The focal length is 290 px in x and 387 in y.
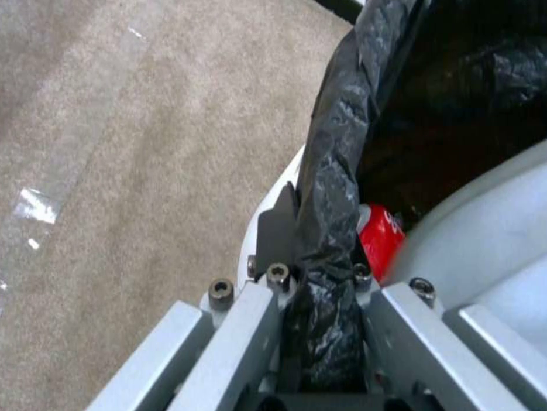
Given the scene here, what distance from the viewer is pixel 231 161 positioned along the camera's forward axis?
53.7 cm

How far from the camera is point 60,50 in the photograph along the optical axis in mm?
498

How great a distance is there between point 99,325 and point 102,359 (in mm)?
33

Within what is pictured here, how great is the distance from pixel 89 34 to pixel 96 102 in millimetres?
126

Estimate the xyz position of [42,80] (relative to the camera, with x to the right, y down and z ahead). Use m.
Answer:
(-0.380, -0.154, 0.466)

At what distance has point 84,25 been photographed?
1.753 ft

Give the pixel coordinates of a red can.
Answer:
(379,236)

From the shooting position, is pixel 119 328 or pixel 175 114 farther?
pixel 175 114

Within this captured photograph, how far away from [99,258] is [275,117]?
386 millimetres

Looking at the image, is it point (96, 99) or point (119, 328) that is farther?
point (96, 99)

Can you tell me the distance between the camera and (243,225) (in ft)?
1.627

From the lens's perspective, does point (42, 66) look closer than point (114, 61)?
Yes

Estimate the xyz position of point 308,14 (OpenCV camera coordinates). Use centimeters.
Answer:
(9.8, -40.6, 80.8)

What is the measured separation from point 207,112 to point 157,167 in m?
0.134

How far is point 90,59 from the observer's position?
0.512 m

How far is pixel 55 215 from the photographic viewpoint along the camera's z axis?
15.74 inches

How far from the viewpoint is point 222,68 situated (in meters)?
0.617

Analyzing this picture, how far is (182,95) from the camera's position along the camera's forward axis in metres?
0.554
